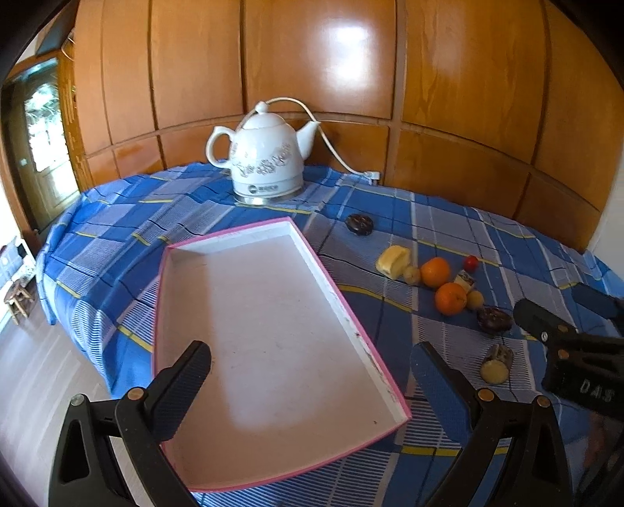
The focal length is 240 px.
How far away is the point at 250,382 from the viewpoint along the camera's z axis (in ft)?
0.629

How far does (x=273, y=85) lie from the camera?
1.503ft

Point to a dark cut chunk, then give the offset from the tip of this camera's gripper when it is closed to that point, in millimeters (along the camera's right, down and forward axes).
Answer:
(496, 365), offset (184, 57, 38)

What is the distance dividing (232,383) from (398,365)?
15.3 centimetres

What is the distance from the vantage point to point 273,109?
0.505 metres

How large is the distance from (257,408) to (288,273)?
0.167 metres

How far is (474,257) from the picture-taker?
0.310 metres

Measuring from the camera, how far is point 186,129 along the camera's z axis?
0.596 metres

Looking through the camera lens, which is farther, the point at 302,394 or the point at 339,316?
the point at 339,316

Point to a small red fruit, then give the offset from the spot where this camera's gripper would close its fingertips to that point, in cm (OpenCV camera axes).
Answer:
(471, 263), offset (24.7, -4.7, 17.5)

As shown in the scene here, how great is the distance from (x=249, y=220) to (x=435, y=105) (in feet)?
1.567

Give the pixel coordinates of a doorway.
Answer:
[43,137]

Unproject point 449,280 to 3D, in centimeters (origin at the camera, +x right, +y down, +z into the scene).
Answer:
(19.7, 1.2, 29.5)

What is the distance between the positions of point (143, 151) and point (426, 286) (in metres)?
1.027

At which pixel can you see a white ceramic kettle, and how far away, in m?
(265, 156), 0.390 m

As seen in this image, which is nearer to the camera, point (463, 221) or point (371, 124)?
point (463, 221)

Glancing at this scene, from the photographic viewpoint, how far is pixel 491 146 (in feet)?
1.268

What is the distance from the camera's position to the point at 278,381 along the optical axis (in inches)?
7.64

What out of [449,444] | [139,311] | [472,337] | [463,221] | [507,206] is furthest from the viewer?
[507,206]

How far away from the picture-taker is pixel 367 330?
23.0cm

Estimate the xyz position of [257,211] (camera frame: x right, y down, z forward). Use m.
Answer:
(-0.094, -0.109, 0.420)
